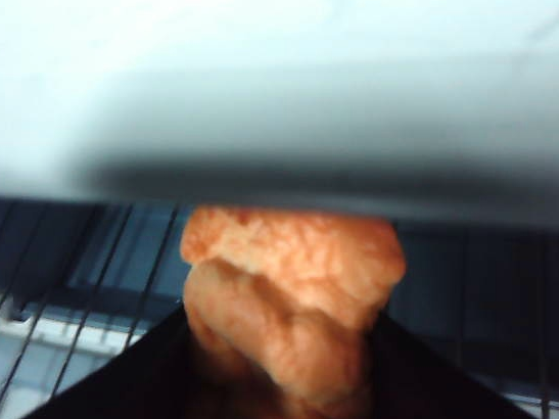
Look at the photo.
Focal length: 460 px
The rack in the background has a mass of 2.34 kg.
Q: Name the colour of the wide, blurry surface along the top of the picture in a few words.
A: White or pale grey
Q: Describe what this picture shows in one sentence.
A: A lumpy item that looks like bread is seen close up between dark shapes, with a pale surface across the top and thin parallel bars behind it.
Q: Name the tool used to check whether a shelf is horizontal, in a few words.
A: A spirit level
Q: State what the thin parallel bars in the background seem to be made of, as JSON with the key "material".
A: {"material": "metal"}
Q: How far does the bread @ x=292, y=285 sit from the spot at pixel x=29, y=264?
A: Approximately 0.207 m
Q: Depth estimate for the bread @ x=292, y=285, please.
A: Approximately 0.091 m
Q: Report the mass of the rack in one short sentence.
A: The rack has a mass of 2.34 kg.
Q: Could you estimate how far the spot at pixel x=106, y=24 is from the camera?
A: Approximately 0.061 m
